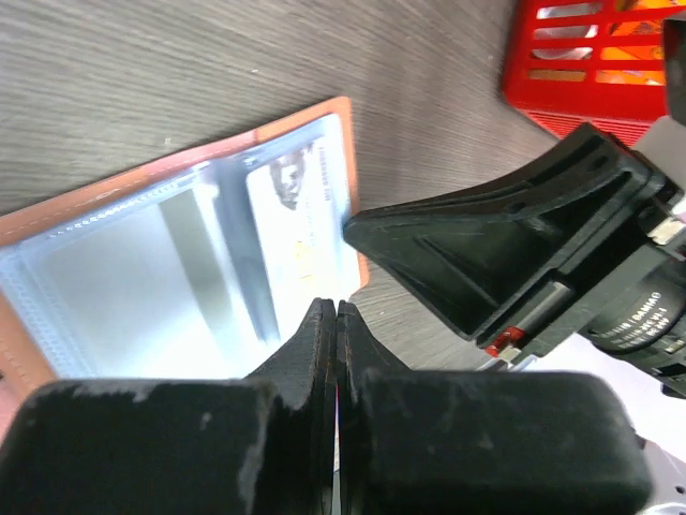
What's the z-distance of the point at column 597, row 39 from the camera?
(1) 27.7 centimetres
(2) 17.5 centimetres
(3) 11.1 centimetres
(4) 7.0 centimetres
(1) 27.7 centimetres
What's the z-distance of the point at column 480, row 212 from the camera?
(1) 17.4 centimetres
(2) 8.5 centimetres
(1) 17.4 centimetres
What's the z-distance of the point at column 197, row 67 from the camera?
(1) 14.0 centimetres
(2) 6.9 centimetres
(1) 14.0 centimetres
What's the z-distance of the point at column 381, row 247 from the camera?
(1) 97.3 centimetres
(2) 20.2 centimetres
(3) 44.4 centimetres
(2) 20.2 centimetres
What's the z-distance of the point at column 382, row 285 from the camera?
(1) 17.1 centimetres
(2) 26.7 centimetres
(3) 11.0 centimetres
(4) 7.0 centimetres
(2) 26.7 centimetres
